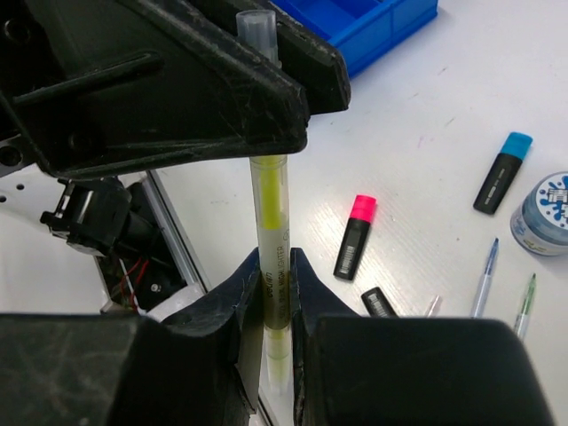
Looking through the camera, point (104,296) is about 49.0 centimetres away.
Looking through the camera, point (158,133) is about 8.9 centimetres away.
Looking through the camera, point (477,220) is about 39.5 centimetres away.
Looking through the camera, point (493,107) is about 44.3 centimetres away.
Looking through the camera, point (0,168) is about 10.4 centimetres away.
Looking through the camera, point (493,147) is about 42.3 centimetres away.
